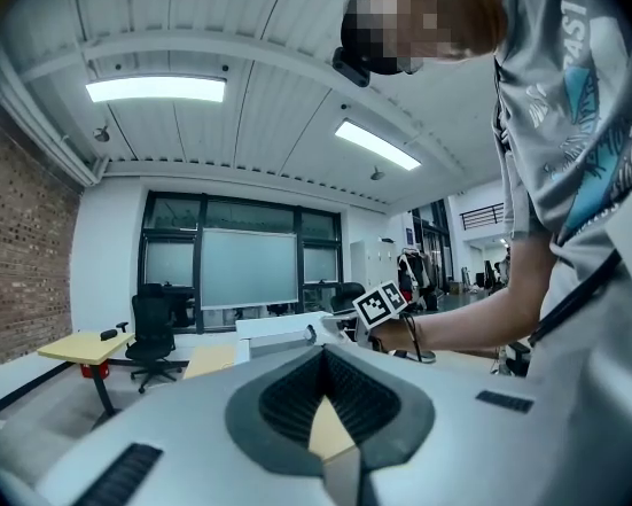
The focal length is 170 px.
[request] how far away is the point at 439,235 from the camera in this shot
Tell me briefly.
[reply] 5.71 m, roughly.
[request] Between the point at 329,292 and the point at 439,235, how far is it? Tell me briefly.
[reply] They're about 5.21 m apart.
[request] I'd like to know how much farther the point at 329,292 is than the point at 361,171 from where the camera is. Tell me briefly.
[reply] 0.76 m behind.
